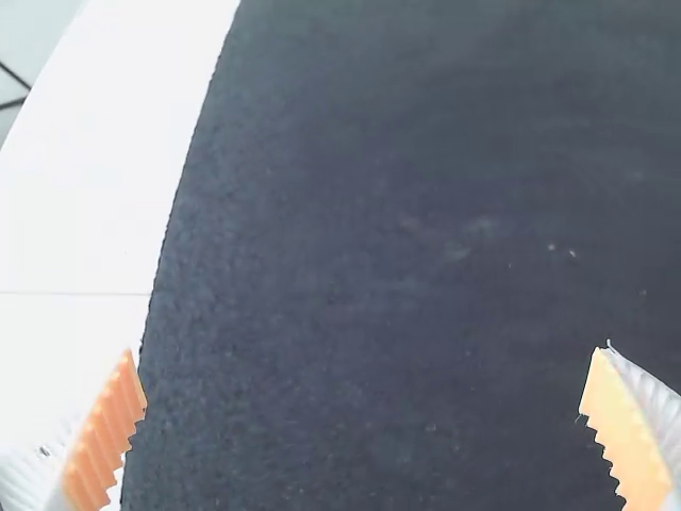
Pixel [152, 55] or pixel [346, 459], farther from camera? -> pixel [152, 55]
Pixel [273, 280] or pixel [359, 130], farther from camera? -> pixel [359, 130]
